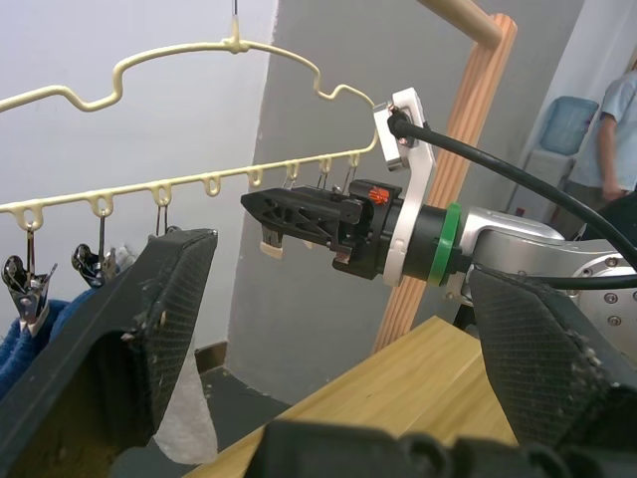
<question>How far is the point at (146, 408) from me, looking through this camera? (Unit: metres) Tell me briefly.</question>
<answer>The point at (146, 408) lies at roughly 0.067 m from the camera.</answer>
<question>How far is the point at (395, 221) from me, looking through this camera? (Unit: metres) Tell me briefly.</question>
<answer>The point at (395, 221) lies at roughly 0.229 m from the camera.</answer>
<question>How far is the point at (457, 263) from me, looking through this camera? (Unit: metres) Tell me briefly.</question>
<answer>The point at (457, 263) lies at roughly 0.225 m from the camera.</answer>
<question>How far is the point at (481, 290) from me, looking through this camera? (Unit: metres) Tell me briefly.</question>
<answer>The point at (481, 290) lies at roughly 0.102 m from the camera.</answer>
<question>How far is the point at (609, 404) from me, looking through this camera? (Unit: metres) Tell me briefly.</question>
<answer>The point at (609, 404) lies at roughly 0.060 m from the camera.</answer>
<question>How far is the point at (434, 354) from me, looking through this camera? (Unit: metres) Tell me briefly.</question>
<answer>The point at (434, 354) lies at roughly 0.566 m from the camera.</answer>
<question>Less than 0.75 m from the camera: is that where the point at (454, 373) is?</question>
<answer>yes</answer>
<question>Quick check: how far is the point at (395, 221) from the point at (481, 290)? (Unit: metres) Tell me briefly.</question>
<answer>The point at (395, 221) and the point at (481, 290) sit about 0.129 m from each other.</answer>
